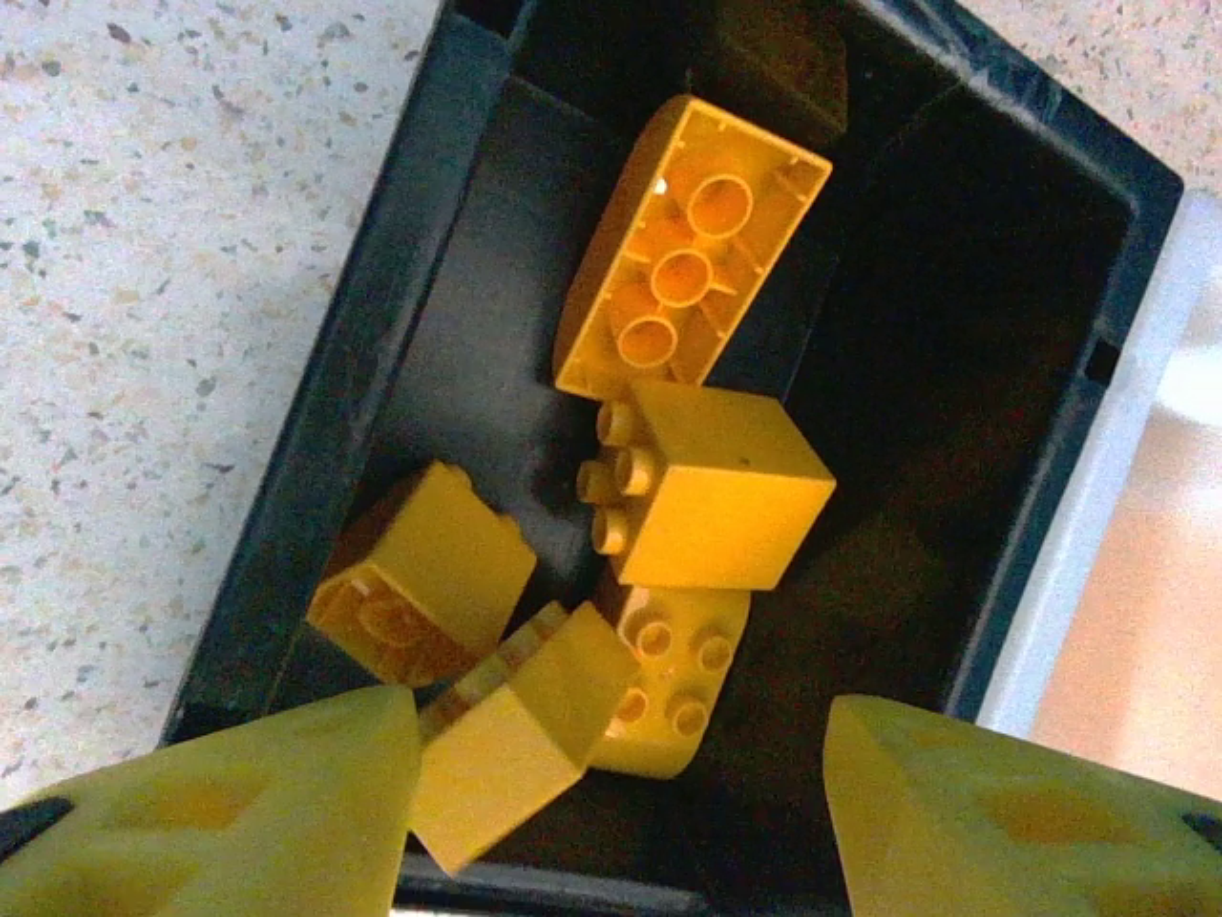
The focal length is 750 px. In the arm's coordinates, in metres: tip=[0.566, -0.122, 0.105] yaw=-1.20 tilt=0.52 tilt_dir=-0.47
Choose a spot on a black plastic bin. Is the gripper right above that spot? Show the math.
Black plastic bin: at (936, 329)
Going straight down, the gripper lands at: (504, 591)
Error right in the picture ≈ 0.084 m
Error up in the picture ≈ 0.052 m
Picture right, in the arm's axes = (cos(yaw), sin(yaw)) = (cos(-1.20), sin(-1.20)) = (0.362, -0.932)
Picture up, in the arm's axes = (-sin(yaw), cos(yaw)) = (0.932, 0.362)
Move = error right * picture right + error up * picture up = 0.084 * (0.362, -0.932) + 0.052 * (0.932, 0.362) = (0.079, -0.059) m
Target = tip + move = (0.566, -0.122) + (0.079, -0.059) = (0.645, -0.181) m
Length of the move = sqrt(0.079^2 + (-0.059)^2) = 0.099 m
Lined up (within 0.02 m)? 0.099 >= 0.02, so no
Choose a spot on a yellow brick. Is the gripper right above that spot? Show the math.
Yellow brick: at (707, 486)
Going straight down, the gripper lands at: (504, 591)
Error right in the picture ≈ 0.034 m
Error up in the picture ≈ 0.022 m
Picture right, in the arm's axes = (cos(yaw), sin(yaw)) = (cos(-1.20), sin(-1.20)) = (0.362, -0.932)
Picture up, in the arm's axes = (-sin(yaw), cos(yaw)) = (0.932, 0.362)
Move = error right * picture right + error up * picture up = 0.034 * (0.362, -0.932) + 0.022 * (0.932, 0.362) = (0.033, -0.024) m
Target = tip + move = (0.566, -0.122) + (0.033, -0.024) = (0.599, -0.146) m
Length of the move = sqrt(0.033^2 + (-0.024)^2) = 0.041 m
Lined up (within 0.02 m)? 0.041 >= 0.02, so no
